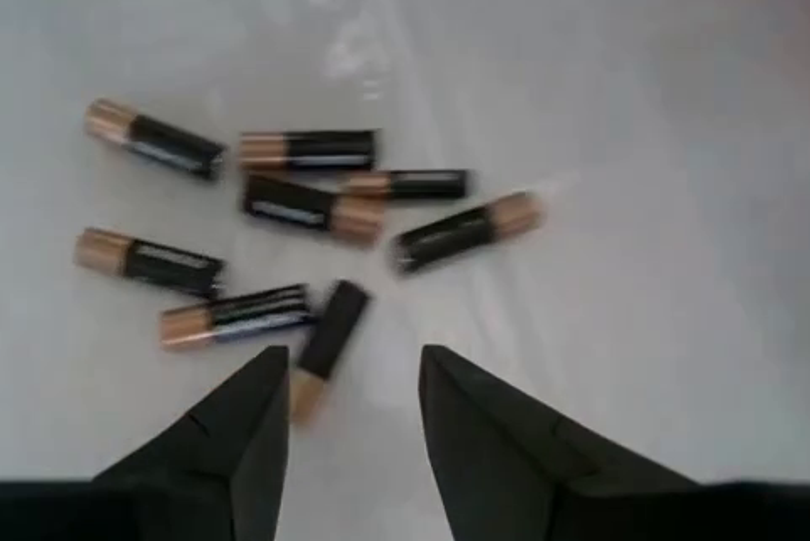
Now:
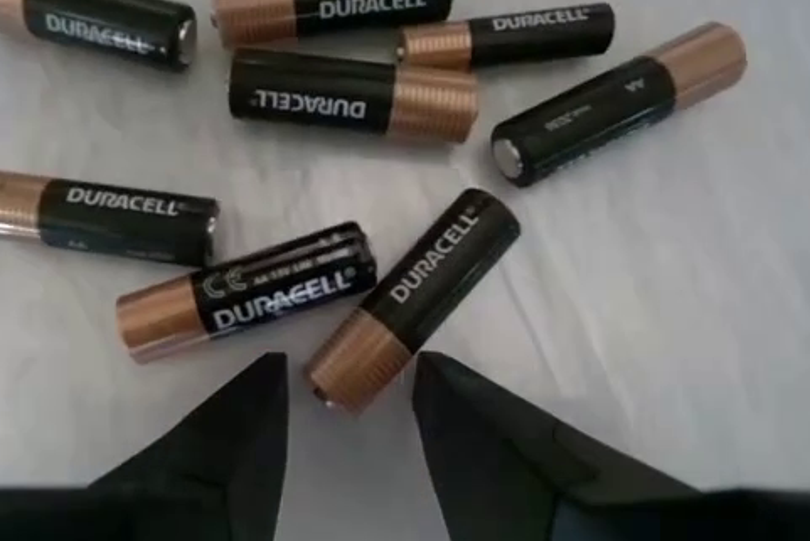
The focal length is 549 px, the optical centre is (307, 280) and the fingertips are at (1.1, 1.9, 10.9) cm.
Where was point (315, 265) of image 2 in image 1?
[279, 306]
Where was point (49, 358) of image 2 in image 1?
[115, 346]
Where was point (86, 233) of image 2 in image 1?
[148, 273]
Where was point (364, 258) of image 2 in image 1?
[308, 305]
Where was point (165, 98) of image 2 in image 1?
[202, 196]
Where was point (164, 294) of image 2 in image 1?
[189, 313]
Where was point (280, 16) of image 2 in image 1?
[277, 157]
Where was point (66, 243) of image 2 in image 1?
[136, 277]
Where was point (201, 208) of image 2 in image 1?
[217, 265]
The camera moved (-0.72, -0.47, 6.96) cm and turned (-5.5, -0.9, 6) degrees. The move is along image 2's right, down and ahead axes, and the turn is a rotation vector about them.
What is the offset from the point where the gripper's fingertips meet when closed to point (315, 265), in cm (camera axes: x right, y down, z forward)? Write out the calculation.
Match in image 1: (279, 306)
Lens distortion: small
With the camera's turn undone = (279, 306) rotated by (5.5, 0.9, -6) degrees = (288, 256)
Parallax in x = 288 - 315 = -27 px
Pixels from centre = 288 - 307 = -19 px
Depth = (focal length * move right - pixels from centre * move ahead) / parallax = (549 * (-0.72) - (-19) * 6.96) / (-27) = (-395.28 - (-132.24)) / (-27) = -263.04 / (-27) = 9.7 cm
Right of the camera = (x - centre x) * depth / focal length = (315 - 307) * 9.7 / 549 = 0.1 cm
Down from the camera = (y - centre y) * depth / focal length = (265 - 280) * 9.7 / 549 = -0.3 cm
From the fingertips = (right, down, depth) - fingertips = (0.1, -0.3, 9.7) - (1.1, 1.9, 10.9) = (-1.0, -2.2, -1.2) cm
Between the fingers? no
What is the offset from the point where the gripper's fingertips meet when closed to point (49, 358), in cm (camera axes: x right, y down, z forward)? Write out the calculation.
Match in image 1: (115, 346)
Lens distortion: small
With the camera's turn undone = (115, 346) rotated by (5.5, 0.9, -6) degrees = (131, 312)
Parallax in x = 131 - 49 = 82 px
Pixels from centre = 131 - 307 = -176 px
Depth = (focal length * move right - pixels from centre * move ahead) / parallax = (549 * (-0.72) - (-176) * 6.96) / 82 = (-395.28 - (-1224.96)) / 82 = 829.68 / 82 = 10.1 cm
Right of the camera = (x - centre x) * depth / focal length = (49 - 307) * 10.1 / 549 = -4.7 cm
Down from the camera = (y - centre y) * depth / focal length = (358 - 280) * 10.1 / 549 = 1.4 cm
From the fingertips = (right, down, depth) - fingertips = (-4.7, 1.4, 10.1) - (1.1, 1.9, 10.9) = (-5.8, -0.5, -0.8) cm
Between the fingers? no
